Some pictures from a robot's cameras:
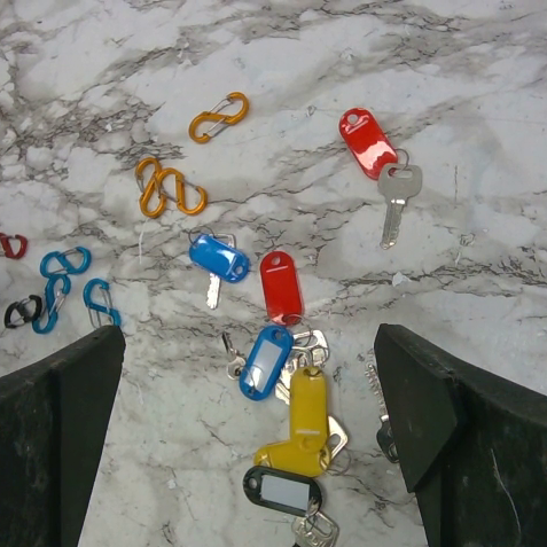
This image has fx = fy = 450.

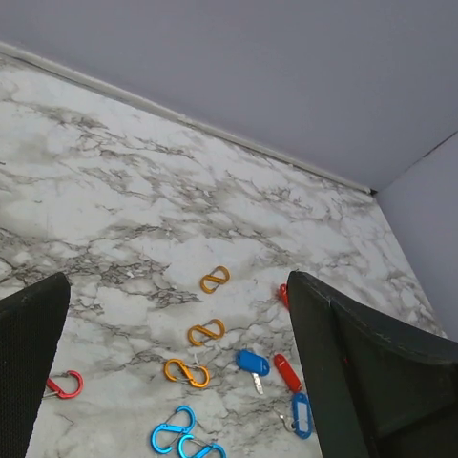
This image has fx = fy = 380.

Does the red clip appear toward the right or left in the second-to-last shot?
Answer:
Left
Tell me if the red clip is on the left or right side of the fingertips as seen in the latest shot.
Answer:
Left
